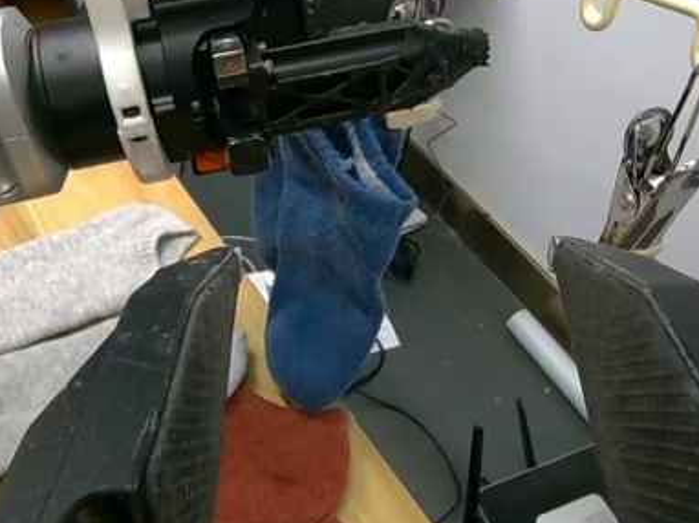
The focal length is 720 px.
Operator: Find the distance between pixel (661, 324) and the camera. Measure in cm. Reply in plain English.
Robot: From the lens, pixel (661, 324) is about 7.6cm away.
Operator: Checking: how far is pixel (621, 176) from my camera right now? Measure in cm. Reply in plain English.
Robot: Pixel (621, 176) appears at a camera distance of 17.8cm.
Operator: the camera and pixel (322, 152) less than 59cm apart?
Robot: yes
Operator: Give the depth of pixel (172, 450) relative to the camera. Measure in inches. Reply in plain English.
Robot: Measured from the camera, pixel (172, 450) is 2.7in away.
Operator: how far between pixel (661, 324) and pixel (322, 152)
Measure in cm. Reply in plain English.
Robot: The Euclidean distance from pixel (661, 324) to pixel (322, 152) measures 22.1cm.
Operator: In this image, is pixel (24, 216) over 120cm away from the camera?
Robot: no
